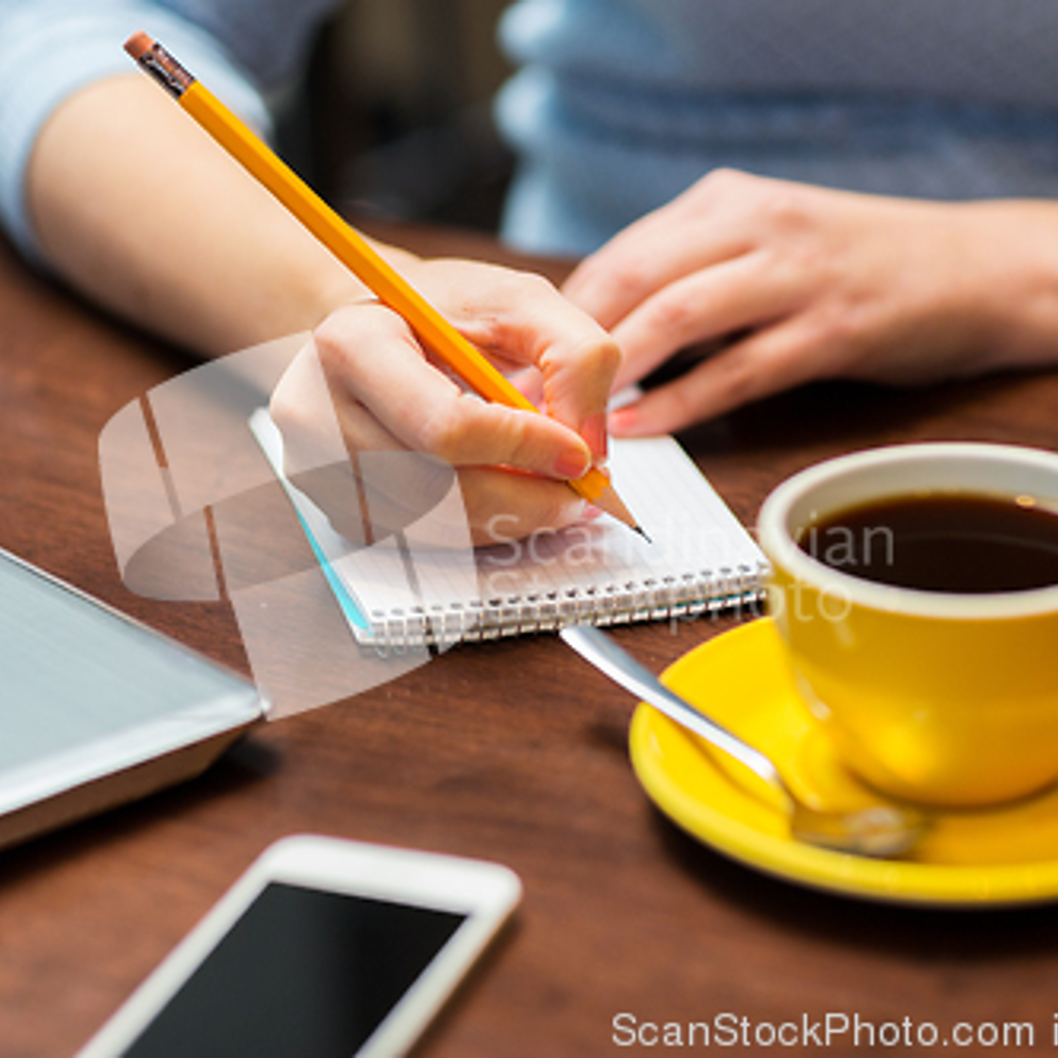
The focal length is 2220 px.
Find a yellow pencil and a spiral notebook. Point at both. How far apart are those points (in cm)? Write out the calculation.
Yellow pencil: at (351, 249), depth ≈ 55.1 cm
Spiral notebook: at (541, 563), depth ≈ 56.3 cm
Difference in the image plane ≈ 9.2 cm
Depth difference = 56.3 - 55.1 = 1.2 cm
Distance = sqrt(difference in the image plane^2 + depth difference^2) = sqrt(9.2^2 + 1.2^2) = 9.3 cm
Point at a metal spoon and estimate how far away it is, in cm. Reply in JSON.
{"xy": [805, 821], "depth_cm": 46.5}
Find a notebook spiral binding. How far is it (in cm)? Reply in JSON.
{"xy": [567, 611], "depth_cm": 54.7}
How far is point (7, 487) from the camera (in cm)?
62.6
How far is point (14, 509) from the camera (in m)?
0.61
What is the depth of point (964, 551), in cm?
48.3
